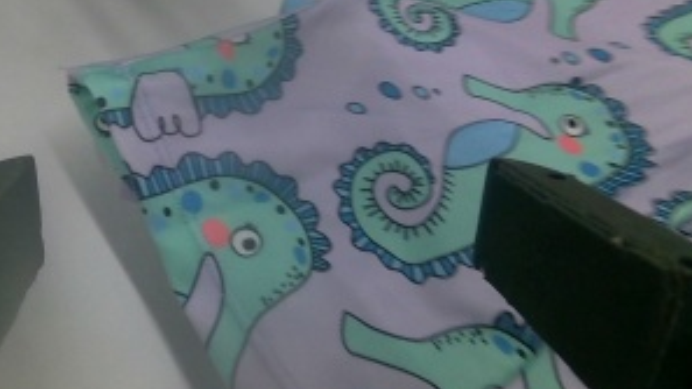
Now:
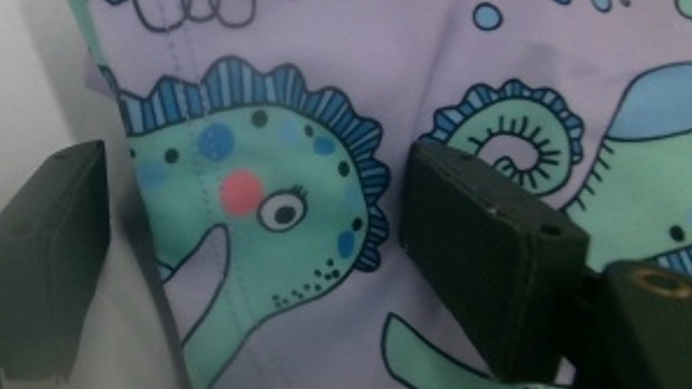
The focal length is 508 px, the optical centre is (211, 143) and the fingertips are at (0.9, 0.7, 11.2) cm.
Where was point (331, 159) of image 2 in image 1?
[269, 204]
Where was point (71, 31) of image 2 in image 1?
[98, 169]
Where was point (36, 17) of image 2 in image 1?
[73, 170]
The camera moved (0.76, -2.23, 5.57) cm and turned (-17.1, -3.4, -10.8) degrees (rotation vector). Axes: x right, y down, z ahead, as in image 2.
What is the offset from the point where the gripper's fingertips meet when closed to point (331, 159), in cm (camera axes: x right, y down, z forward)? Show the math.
Match in image 1: (269, 204)
Lens distortion: small
Without the rotation = (269, 204) rotated by (17.1, 3.4, 10.8) degrees = (302, 65)
Disparity in y = 65 − 159 = -94 px
Pixels from centre = 65 − 143 = -78 px
Depth = (focal length × move down − pixels from centre × move ahead) ÷ disparity = (508 × (-2.23) − (-78) × 5.57) ÷ (-94) = (-1132.84 − (-434.46)) ÷ (-94) = -698.38 ÷ (-94) = 7.4 cm
Right of the camera = (x − centre x) × depth ÷ focal length = (331 − 211) × 7.4 ÷ 508 = 1.7 cm
Down from the camera = (y − centre y) × depth ÷ focal length = (159 − 143) × 7.4 ÷ 508 = 0.2 cm
Offset = (right, down, depth) − fingertips = (1.7, 0.2, 7.4) − (0.9, 0.7, 11.2) = (0.8, -0.5, -3.8) cm
Would closing now pinch that exact spot? maybe
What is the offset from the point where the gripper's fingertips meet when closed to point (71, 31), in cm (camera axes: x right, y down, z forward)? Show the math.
Match in image 1: (98, 169)
Lens distortion: small
Without the rotation = (98, 169) rotated by (17.1, 3.4, 10.8) degrees = (138, -4)
Disparity in x = 138 − 71 = 67 px
Pixels from centre = 138 − 211 = -73 px
Depth = (focal length × move right − pixels from centre × move ahead) ÷ disparity = (508 × 0.76 − (-73) × 5.57) ÷ 67 = (386.08 − (-406.61)) ÷ 67 = 792.69 ÷ 67 = 11.8 cm
Right of the camera = (x − centre x) × depth ÷ focal length = (71 − 211) × 11.8 ÷ 508 = -3.3 cm
Down from the camera = (y − centre y) × depth ÷ focal length = (31 − 143) × 11.8 ÷ 508 = -2.6 cm
Offset = (right, down, depth) − fingertips = (-3.3, -2.6, 11.8) − (0.9, 0.7, 11.2) = (-4.2, -3.3, 0.6) cm
Would closing now pinch that exact spot? no
